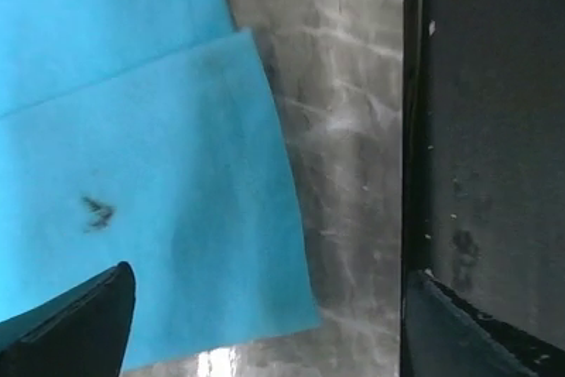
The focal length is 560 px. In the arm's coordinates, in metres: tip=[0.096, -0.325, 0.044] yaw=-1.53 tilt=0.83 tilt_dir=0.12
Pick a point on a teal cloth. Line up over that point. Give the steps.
Teal cloth: at (58, 113)
Where the gripper would land: (281, 266)
Error right in the image: about -0.075 m
Error up in the image: about 0.050 m
Image right, in the arm's axes = (cos(yaw), sin(yaw)) = (cos(-1.53), sin(-1.53)) = (0.041, -0.999)
Image up, in the arm's axes = (-sin(yaw), cos(yaw)) = (0.999, 0.041)
Move = error right * image right + error up * image up = -0.075 * (0.041, -0.999) + 0.050 * (0.999, 0.041) = (0.047, 0.077) m
Goal = tip + move = (0.096, -0.325) + (0.047, 0.077) = (0.143, -0.248) m
Distance to move = sqrt(0.047^2 + 0.077^2) = 0.090 m
Lined up to begin with (within 0.02 m)? 0.090 >= 0.02, so no
